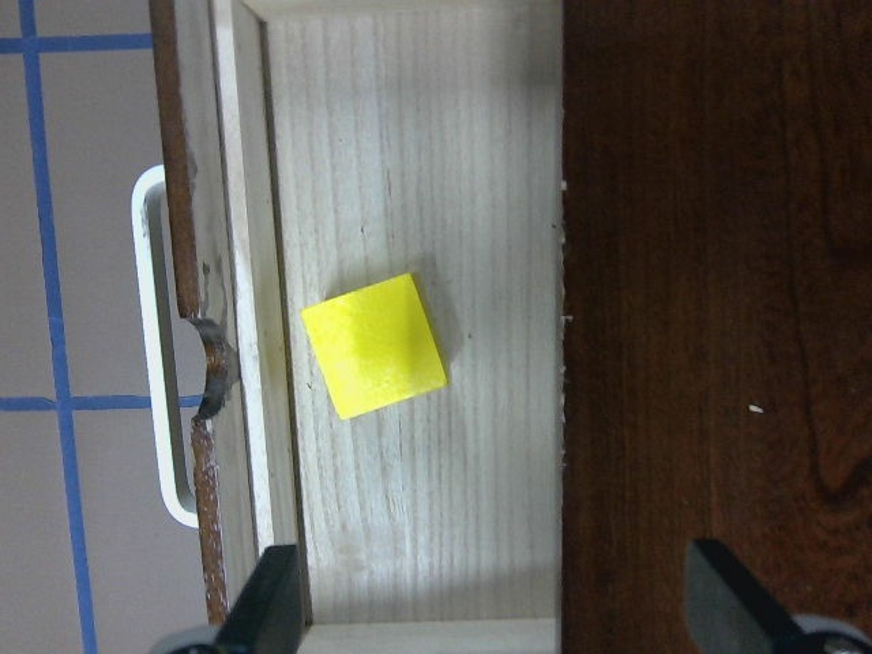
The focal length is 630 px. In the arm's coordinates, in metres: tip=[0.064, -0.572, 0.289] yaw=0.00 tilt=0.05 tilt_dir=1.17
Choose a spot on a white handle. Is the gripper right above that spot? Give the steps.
White handle: at (150, 190)
Spot straight below the gripper: (461, 422)
Offset right in the image ≈ -0.135 m
Offset up in the image ≈ 0.113 m
Image right, in the arm's axes = (cos(yaw), sin(yaw)) = (cos(0.00), sin(0.00)) = (1.000, 0.000)
Image up, in the arm's axes = (-sin(yaw), cos(yaw)) = (0.000, 1.000)
Move = offset right * image right + offset up * image up = -0.135 * (1.000, 0.000) + 0.113 * (0.000, 1.000) = (-0.135, 0.113) m
Goal = tip + move = (0.064, -0.572) + (-0.135, 0.113) = (-0.071, -0.459) m
Length of the move = sqrt((-0.135)^2 + 0.113^2) = 0.176 m
Lined up (within 0.02 m)? 0.176 >= 0.02, so no
